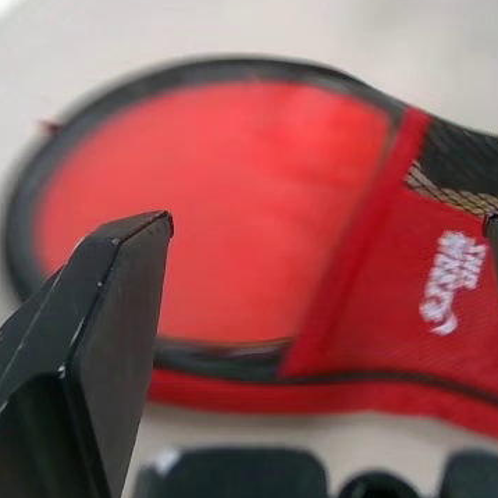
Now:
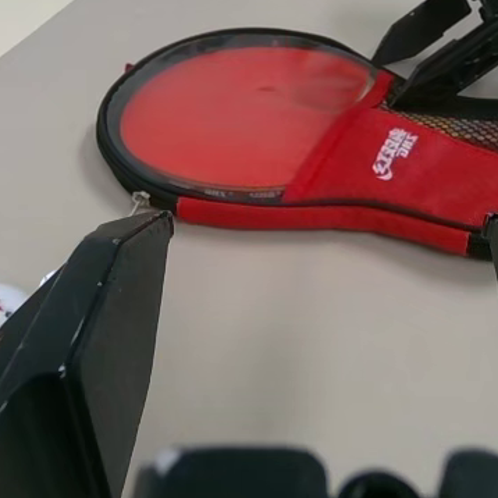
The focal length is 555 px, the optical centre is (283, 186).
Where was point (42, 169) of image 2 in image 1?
out of view
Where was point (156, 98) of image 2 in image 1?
[92, 173]
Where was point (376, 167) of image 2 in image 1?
[427, 309]
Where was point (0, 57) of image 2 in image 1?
out of view
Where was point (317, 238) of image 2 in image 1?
[342, 435]
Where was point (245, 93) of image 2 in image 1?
[217, 162]
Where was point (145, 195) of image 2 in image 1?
hidden
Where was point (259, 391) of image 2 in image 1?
out of view
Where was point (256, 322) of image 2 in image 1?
out of view
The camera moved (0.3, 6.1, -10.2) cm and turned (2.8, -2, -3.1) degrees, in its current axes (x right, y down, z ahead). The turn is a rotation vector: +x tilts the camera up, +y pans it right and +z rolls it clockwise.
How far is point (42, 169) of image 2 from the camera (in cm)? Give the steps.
Match in image 1: out of view, so can't triangulate
Depth by eye ≈ 33.3 cm
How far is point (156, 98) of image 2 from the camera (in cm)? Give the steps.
Match in image 1: (92, 173)
Lens distortion: small
Corrected for the turn = (92, 173) rotated by (-2.8, 2, 3.1) degrees = (114, 190)
Disparity in y = 190 - 98 = 92 px
Pixels from centre = 190 - 186 = 4 px
Depth = (focal length × move down - pixels from centre × move ahead) / disparity = (555 × 6.1 - 4 × (-10.2)) / 92 = (3385.5 - (-40.8)) / 92 = 3426.3 / 92 = 37.2 cm
